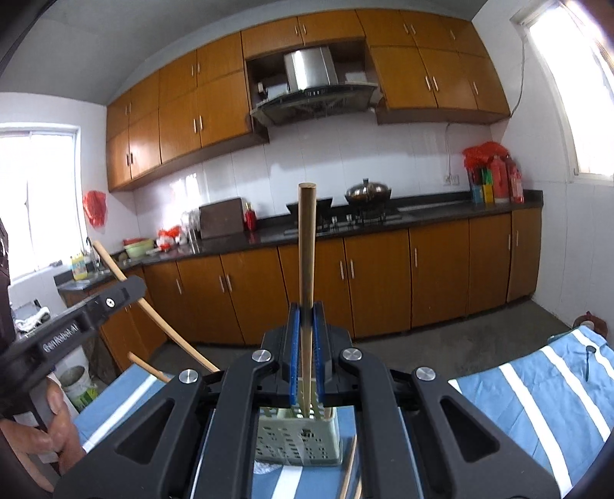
In this image, which is closer: the spot at (129, 177) or the spot at (292, 278)?
spot at (292, 278)
how far away is the spot at (292, 278) from the spot at (227, 162)
Give it in feet.
3.9
Could you tell me how far apart the spot at (188, 76) and the spot at (451, 359) really are in feet?
8.9
Which would the camera see as farther away: the spot at (261, 281) or the spot at (273, 124)?
spot at (273, 124)
Where along the depth axis is the spot at (451, 359), counting from the camera in feet?
3.5
Tell me the distance from the camera to the spot at (227, 162). Give it in feet.
6.1
